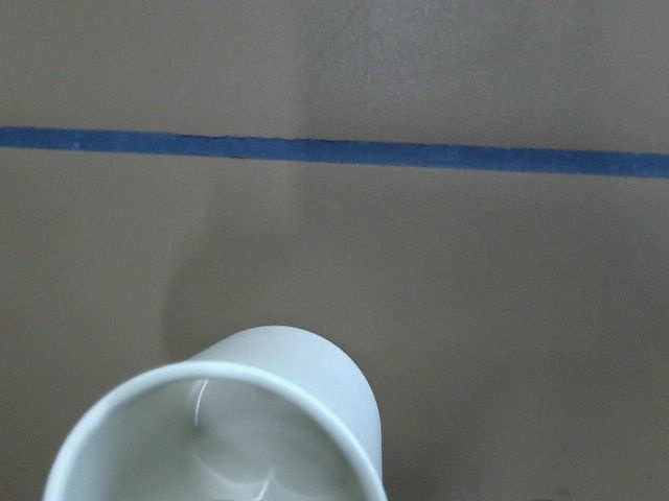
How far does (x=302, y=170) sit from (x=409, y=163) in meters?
0.046

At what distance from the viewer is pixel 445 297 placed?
20.4 centimetres

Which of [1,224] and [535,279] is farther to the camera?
[1,224]

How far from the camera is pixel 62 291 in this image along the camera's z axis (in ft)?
0.726

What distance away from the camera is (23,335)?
0.223 meters

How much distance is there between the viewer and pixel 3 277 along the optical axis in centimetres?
22.4

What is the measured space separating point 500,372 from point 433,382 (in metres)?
0.028

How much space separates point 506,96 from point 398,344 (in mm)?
114

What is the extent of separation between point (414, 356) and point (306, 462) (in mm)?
65

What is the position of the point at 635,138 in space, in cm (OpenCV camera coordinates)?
(12.2, -4.5, 19.6)

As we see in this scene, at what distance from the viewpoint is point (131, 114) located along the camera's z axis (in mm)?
217

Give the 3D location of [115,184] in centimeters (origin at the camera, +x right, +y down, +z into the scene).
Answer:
(-9.9, -2.9, 21.8)

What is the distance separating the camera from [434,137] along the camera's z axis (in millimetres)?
204

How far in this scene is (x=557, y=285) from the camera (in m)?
0.200

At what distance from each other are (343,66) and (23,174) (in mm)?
155

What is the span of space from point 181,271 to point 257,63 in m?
0.098

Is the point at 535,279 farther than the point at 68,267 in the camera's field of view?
No

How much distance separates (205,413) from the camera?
0.209 meters

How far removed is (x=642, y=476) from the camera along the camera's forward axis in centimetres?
19.8

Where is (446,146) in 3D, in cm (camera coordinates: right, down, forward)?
(4.7, -4.3, 20.3)
